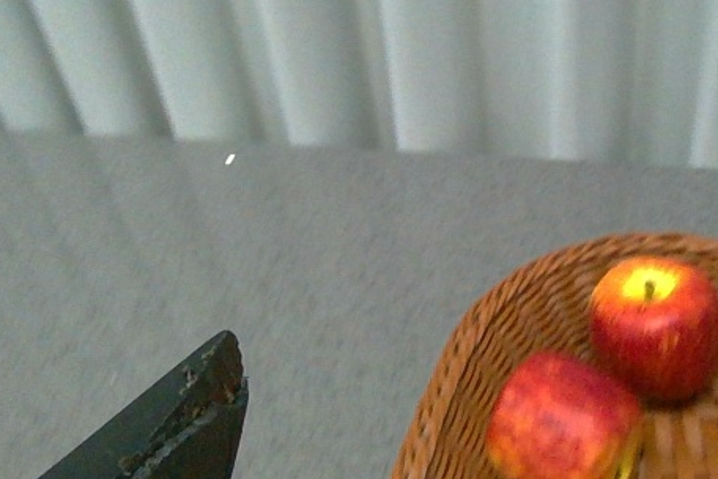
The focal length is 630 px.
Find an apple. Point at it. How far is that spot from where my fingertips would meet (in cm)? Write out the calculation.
Where the fingertips would meet: at (490, 340), depth ≈ 10.2 cm
Apple: at (564, 435), depth ≈ 25.8 cm
Ahead = object depth − fingertip depth = 25.8 − 10.2 = 15.6 cm
Right of the fingertips ≈ 4.4 cm
Down from the fingertips ≈ 7.2 cm
Straight-line distance = √(ahead² + right² + down²) = √(15.6² + 4.4² + 7.2²) = 17.7 cm
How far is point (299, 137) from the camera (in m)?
0.691
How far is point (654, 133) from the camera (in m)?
0.611
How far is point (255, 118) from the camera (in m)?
0.737
